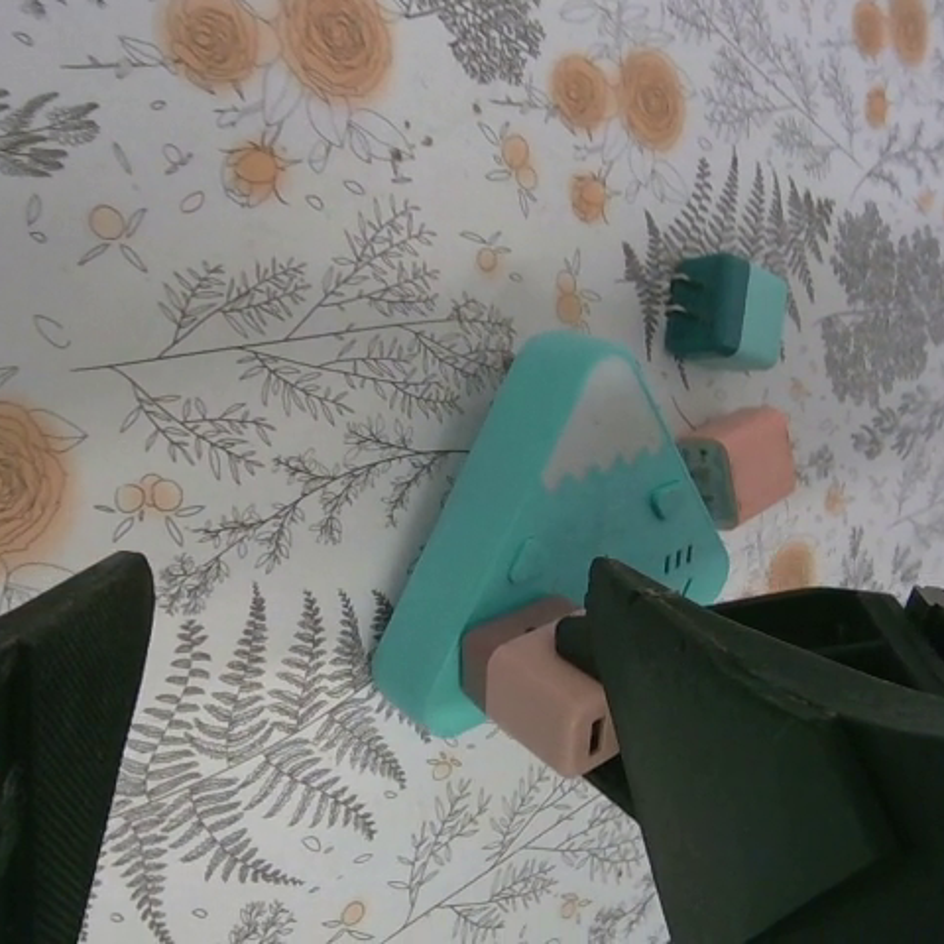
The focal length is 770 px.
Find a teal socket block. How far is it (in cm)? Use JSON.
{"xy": [728, 305], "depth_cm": 30.6}
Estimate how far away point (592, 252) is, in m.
0.303
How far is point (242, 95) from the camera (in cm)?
22.8
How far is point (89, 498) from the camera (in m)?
0.213
